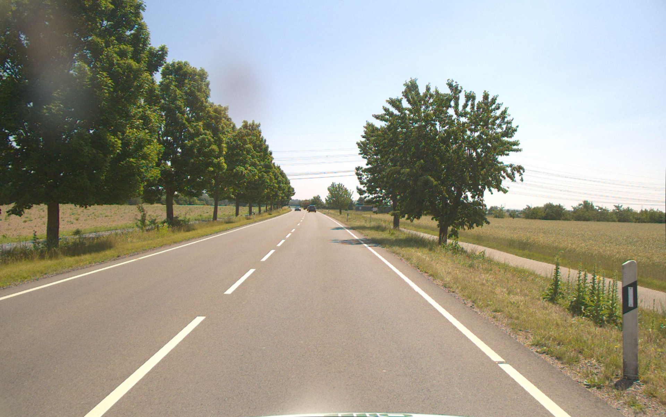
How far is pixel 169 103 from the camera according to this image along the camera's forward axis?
33105 millimetres

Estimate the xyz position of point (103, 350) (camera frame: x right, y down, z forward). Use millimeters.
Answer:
(-2470, 1459, 5896)

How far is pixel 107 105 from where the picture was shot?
17.7m

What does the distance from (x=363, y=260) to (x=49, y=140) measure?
1189 cm

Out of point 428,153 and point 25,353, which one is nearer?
point 25,353

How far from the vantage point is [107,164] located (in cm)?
1757

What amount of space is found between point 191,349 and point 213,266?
27.2ft

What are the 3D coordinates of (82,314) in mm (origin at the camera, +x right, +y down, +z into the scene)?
(-3544, 1444, 7758)

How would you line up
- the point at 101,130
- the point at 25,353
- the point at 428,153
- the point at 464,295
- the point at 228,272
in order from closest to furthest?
the point at 25,353 < the point at 464,295 < the point at 228,272 < the point at 101,130 < the point at 428,153

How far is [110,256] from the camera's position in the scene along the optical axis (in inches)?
647

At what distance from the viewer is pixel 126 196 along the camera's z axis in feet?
69.3

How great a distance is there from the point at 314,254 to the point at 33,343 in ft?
38.3

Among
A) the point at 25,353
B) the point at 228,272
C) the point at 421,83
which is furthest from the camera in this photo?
the point at 421,83

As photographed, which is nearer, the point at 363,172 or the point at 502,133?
the point at 502,133

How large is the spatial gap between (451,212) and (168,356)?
896 inches

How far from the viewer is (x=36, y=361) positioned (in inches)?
215

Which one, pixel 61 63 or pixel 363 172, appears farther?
pixel 363 172

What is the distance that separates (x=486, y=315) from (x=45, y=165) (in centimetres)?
1477

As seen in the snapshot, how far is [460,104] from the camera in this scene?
87.0 feet

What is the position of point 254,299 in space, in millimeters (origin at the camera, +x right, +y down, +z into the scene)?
(-1395, 1486, 9268)

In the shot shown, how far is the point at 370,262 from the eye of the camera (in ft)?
51.0

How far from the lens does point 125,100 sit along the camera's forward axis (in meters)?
18.7

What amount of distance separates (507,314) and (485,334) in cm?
165
